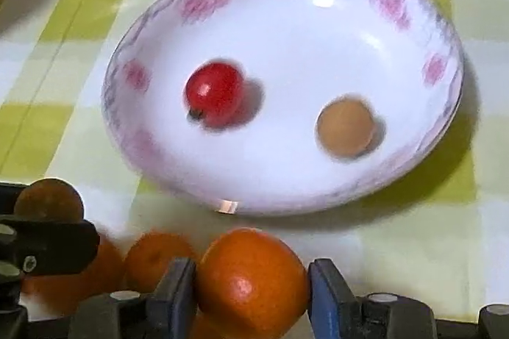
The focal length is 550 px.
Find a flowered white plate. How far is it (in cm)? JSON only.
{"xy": [315, 29], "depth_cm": 31.9}
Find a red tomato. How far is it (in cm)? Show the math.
Position in the image: (213, 93)
Edge pixels: (201, 122), (228, 62)
Span in pixels = sqrt((228 - 201)**2 + (122 - 62)**2) = 66 px
Actual span ~ 3.3 cm
Depth = focal length * actual span / span in pixels = 550 * 3.3 / 66 = 27.5 cm
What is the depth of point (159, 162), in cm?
25.7
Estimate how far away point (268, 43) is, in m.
0.32
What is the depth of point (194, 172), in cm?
26.3
